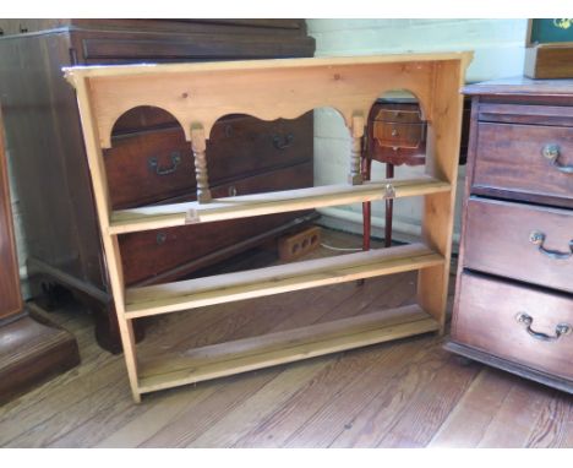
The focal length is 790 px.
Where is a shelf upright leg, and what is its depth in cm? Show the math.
Position in the image: (105, 237)
Edges: (81, 80), (137, 401)
Size in pixels = √((137 − 81)² + (401 − 80)²) = 326 px
True size ≈ 93.2 cm
Depth = focal length × true size ÷ size in pixels = 790 × 93.2 ÷ 326 = 225.9 cm
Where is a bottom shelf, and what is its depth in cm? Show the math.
Position in the image: (280, 347)
Edges: (138, 379), (435, 320)
Size in pixels = √((435 − 138)² + (379 − 320)²) = 303 px
True size ≈ 101.7 cm
Depth = focal length × true size ÷ size in pixels = 790 × 101.7 ÷ 303 = 265.2 cm
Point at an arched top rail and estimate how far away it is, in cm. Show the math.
Position in the image: (256, 86)
Edges: (80, 90), (465, 64)
Size in pixels = √((465 − 80)² + (90 − 64)²) = 386 px
True size ≈ 114.8 cm
Depth = focal length × true size ÷ size in pixels = 790 × 114.8 ÷ 386 = 235.0 cm
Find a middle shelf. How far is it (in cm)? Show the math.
Position in the image: (269, 203)
Edges: (110, 223), (448, 184)
Size in pixels = √((448 − 110)² + (223 − 184)²) = 340 px
True size ≈ 103.9 cm
Depth = focal length × true size ÷ size in pixels = 790 × 103.9 ÷ 340 = 241.4 cm
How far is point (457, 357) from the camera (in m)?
2.657
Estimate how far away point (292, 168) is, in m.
3.412
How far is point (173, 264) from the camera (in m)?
2.918
